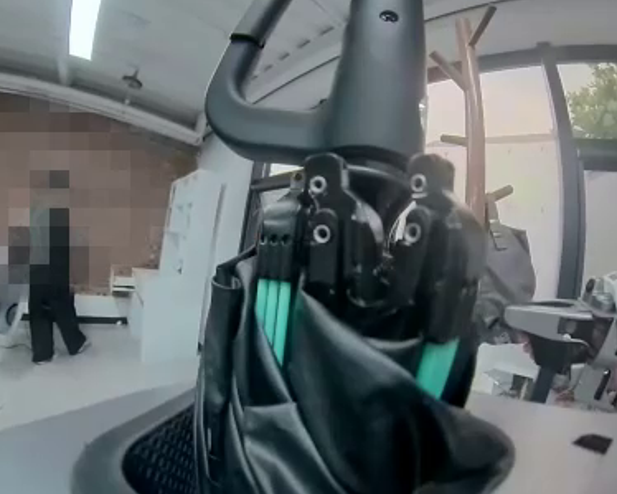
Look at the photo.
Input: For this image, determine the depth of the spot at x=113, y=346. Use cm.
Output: Approximately 204.0 centimeters.
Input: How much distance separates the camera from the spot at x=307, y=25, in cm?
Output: It's about 156.5 centimeters away.
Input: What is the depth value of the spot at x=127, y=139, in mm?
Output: Looks like 2593 millimeters.
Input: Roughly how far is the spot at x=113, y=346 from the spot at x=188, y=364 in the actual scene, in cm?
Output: About 85.2 centimeters apart.
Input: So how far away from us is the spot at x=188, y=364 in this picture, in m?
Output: Somewhere near 2.153 meters.
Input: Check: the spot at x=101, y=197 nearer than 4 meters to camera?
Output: Yes.
